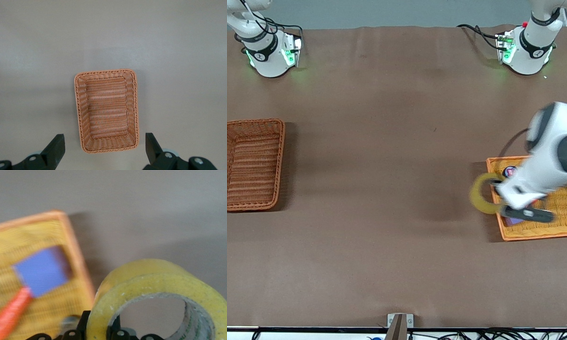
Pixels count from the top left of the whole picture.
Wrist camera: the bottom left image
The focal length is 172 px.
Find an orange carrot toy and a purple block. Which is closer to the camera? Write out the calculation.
Orange carrot toy: pixel (8, 316), depth ≈ 30.7 cm
Purple block: pixel (41, 271), depth ≈ 26.2 cm
Depths: 26.2 < 30.7
Closer: purple block
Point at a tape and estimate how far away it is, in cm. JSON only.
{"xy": [162, 282], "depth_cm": 11.7}
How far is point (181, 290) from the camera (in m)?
0.12
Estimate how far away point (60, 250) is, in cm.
28.8
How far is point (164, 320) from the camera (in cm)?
35.0
